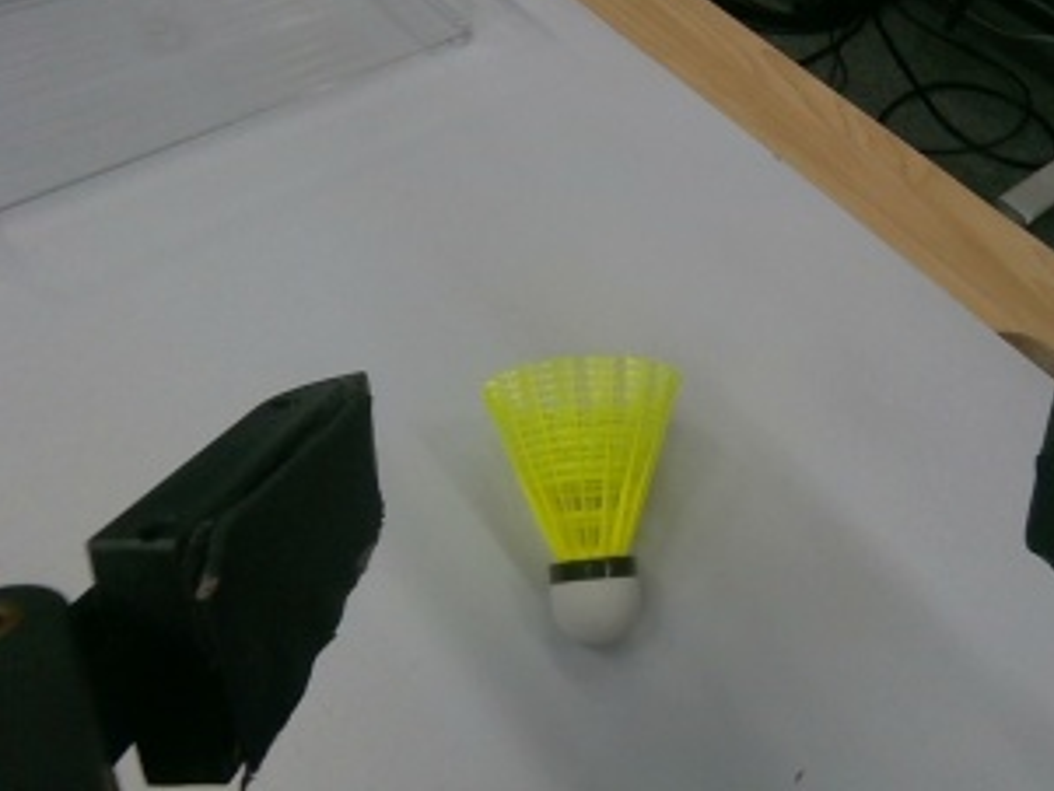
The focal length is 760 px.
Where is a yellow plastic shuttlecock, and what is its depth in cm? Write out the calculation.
Location: (583, 407)
Edges: (581, 358), (581, 638)
Size in pixels = 638 - 358 = 280 px
True size ~ 8.1 cm
Depth = focal length * true size / size in pixels = 760 * 8.1 / 280 = 22.0 cm
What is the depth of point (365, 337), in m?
0.28
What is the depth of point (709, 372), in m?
0.29
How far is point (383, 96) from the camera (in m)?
0.35
